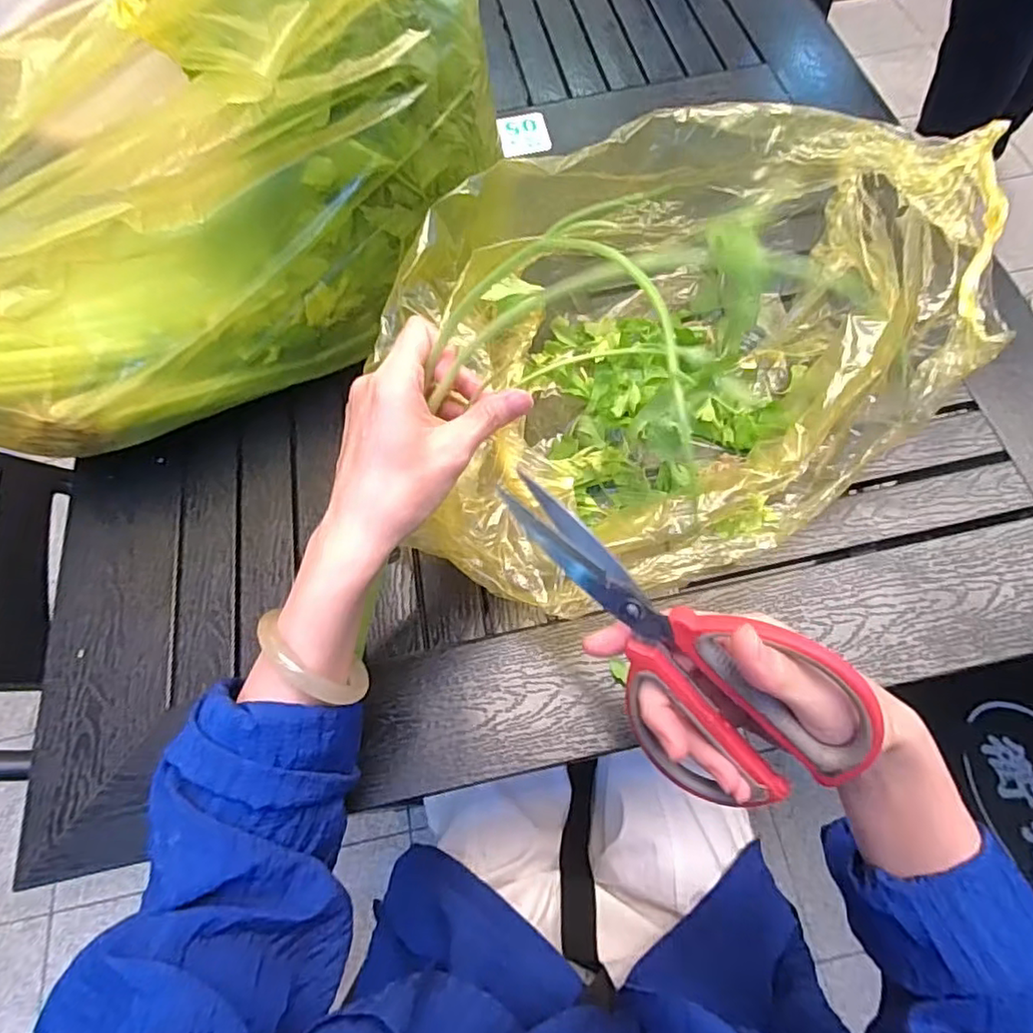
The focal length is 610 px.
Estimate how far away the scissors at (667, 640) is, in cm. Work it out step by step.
Opposite edges: (499, 496), (883, 718)
Real span across the line of sight ~ 19.6 cm
Span in pixels = sqrt((883 - 499)**2 + (718 - 496)**2) = 444 px
Distance = focal length * real span / span in pixels = 610 * 19.6 / 444 = 26.9 cm
